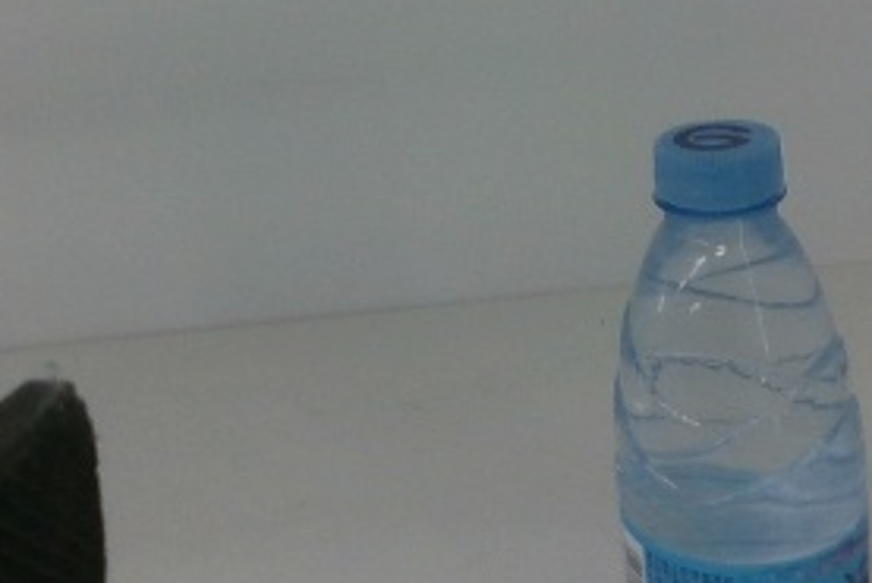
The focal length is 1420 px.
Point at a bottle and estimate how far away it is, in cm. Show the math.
Position in the image: (741, 414)
Opposite edges: (614, 405), (850, 396)
Apparent size = √((850 - 614)² + (405 - 396)²) = 236 px
True size ≈ 6.0 cm
Distance from the camera = focal length × true size / apparent size = 1420 × 6.0 / 236 = 36.1 cm
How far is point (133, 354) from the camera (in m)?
0.657
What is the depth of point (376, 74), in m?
0.636
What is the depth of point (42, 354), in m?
0.669
